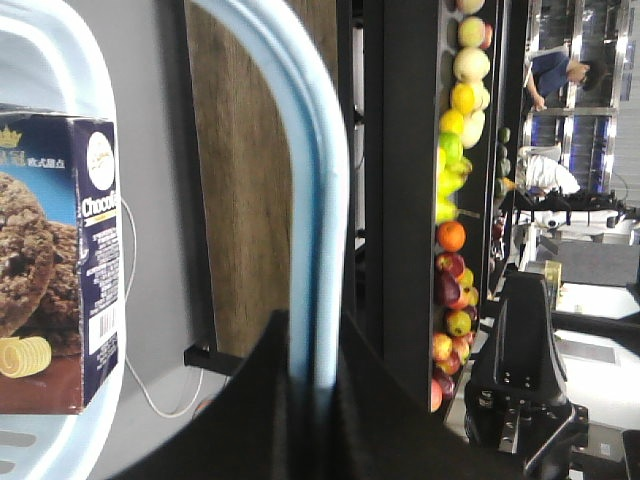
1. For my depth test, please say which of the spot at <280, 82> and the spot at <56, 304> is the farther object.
That's the spot at <56, 304>.
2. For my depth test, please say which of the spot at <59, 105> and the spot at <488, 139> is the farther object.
That's the spot at <488, 139>.
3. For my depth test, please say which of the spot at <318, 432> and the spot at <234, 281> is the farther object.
That's the spot at <234, 281>.
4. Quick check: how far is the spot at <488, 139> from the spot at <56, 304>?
The distance is about 147.3 centimetres.
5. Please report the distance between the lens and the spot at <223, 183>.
Around 126.8 centimetres.
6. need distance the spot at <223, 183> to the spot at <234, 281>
Best guess: 27.2 centimetres.
